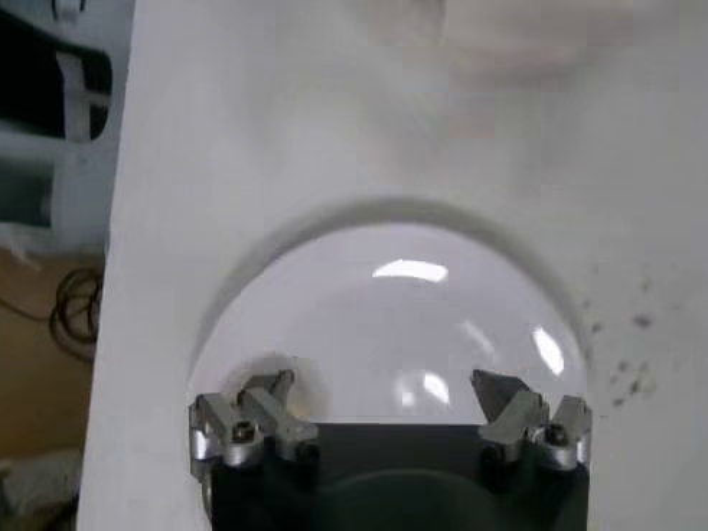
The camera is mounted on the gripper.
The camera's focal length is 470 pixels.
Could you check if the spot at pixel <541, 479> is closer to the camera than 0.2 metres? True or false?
true

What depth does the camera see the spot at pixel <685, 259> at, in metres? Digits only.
0.391

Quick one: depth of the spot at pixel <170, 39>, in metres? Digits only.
0.384

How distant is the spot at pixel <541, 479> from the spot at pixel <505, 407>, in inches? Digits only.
1.5

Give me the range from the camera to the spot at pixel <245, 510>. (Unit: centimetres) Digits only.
12.7

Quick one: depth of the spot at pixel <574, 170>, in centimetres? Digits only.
39.0

